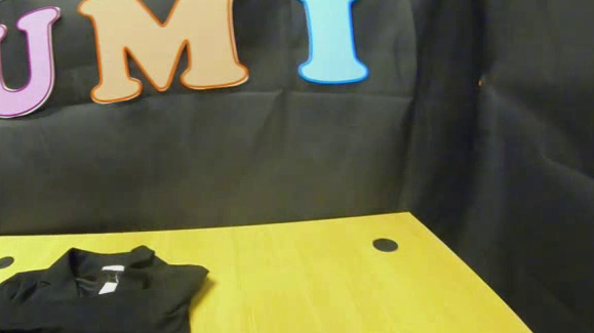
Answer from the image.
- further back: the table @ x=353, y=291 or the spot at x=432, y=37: the spot at x=432, y=37
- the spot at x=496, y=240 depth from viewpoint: 882 millimeters
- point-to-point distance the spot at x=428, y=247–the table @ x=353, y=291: 248 millimeters
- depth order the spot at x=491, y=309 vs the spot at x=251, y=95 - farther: the spot at x=251, y=95
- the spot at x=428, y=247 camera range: 670 millimeters
